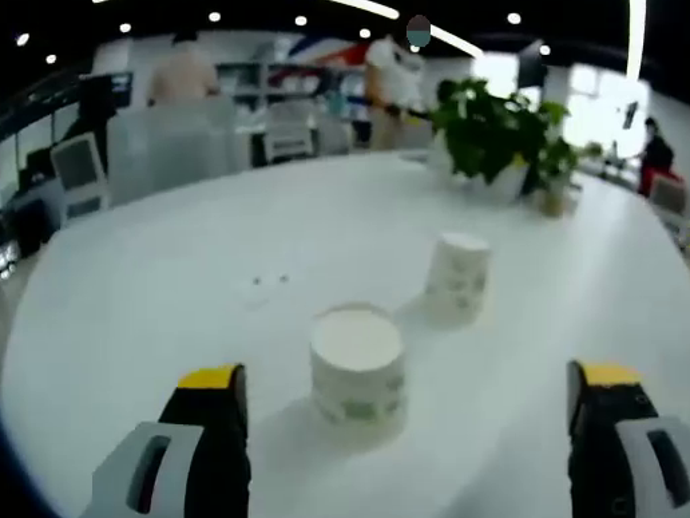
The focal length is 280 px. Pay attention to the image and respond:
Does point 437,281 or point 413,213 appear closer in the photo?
point 437,281

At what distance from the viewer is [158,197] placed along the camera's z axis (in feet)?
2.147

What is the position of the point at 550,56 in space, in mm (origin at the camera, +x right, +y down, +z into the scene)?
(3366, -3549, 3013)

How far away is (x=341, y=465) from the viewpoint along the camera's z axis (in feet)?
0.501

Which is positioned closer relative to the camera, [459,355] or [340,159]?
[459,355]

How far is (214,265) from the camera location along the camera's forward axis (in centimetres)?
36.6

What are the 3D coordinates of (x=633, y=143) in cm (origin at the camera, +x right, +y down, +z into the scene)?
(421.1, -172.6, 230.8)

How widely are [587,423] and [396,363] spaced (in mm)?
99

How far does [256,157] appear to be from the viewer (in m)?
2.482

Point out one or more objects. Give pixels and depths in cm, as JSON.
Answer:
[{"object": "potted plant", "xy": [494, 143], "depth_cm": 51.2}]

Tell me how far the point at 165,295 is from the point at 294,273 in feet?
0.577

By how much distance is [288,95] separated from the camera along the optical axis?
4376 millimetres

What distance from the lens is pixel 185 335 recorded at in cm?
25.2

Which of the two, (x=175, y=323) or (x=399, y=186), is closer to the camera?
(x=175, y=323)

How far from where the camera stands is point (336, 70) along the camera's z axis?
426.0cm

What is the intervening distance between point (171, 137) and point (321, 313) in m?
0.777

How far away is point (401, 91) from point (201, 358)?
1.476 metres

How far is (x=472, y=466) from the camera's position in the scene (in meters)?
0.139
